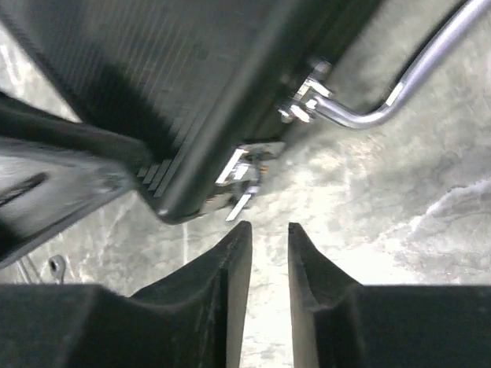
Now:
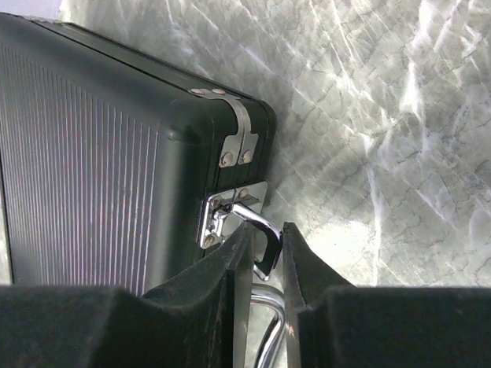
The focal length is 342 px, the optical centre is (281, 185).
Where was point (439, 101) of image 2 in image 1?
out of view
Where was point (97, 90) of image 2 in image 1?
out of view
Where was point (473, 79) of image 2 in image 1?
out of view
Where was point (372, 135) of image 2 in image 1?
out of view
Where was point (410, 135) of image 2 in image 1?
out of view
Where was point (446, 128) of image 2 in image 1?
out of view
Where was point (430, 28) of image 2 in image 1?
out of view
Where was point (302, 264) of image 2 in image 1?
on the gripper
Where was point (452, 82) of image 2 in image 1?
out of view
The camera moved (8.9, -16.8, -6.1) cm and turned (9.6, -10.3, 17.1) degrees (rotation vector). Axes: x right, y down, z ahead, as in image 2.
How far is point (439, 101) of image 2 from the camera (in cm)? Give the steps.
Match in image 1: out of view, so can't triangulate
Depth by eye ≈ 13.0 cm
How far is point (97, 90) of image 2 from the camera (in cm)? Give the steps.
Match in image 1: out of view, so can't triangulate
Depth by eye ≈ 15.3 cm
